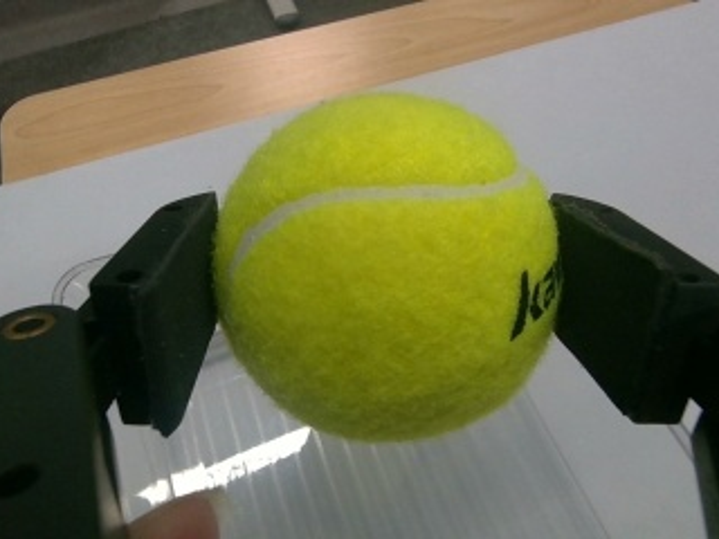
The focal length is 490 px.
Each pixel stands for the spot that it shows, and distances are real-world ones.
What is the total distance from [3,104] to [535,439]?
60.73 inches

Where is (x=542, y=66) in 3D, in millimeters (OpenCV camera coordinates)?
(120, -134, 321)

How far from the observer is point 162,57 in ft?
4.50

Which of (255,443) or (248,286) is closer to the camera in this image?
(248,286)

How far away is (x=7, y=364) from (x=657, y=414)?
99 mm

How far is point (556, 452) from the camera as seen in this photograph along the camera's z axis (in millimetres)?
200

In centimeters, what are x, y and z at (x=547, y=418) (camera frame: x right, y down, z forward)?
(7.9, 6.3, 20.6)

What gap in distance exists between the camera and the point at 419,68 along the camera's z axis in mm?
351

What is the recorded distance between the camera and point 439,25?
375mm

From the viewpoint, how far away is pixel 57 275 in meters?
0.24

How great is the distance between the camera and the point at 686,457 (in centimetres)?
20.1

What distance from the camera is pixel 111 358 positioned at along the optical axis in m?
0.07

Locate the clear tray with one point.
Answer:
[414,481]

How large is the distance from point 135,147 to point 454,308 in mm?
306

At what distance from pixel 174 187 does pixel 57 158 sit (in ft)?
0.33

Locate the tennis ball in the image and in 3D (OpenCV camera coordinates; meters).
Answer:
(385, 263), at (0.003, -0.001, 0.062)

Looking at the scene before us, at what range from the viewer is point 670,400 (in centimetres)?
8.1

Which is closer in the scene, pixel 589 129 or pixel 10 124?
pixel 589 129

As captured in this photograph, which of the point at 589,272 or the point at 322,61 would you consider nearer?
the point at 589,272
